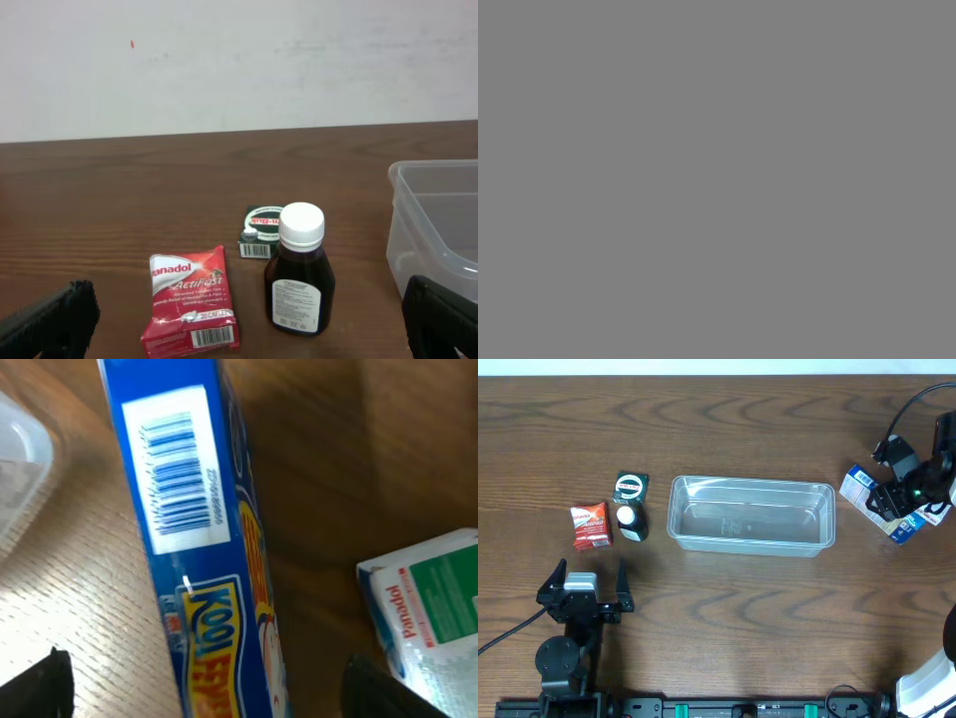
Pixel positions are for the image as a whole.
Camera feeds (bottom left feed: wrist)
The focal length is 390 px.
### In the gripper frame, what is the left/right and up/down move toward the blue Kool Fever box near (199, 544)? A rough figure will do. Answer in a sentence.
Getting the TCP in line with the blue Kool Fever box near (199, 544) takes 0.00 meters left and 0.04 meters up.

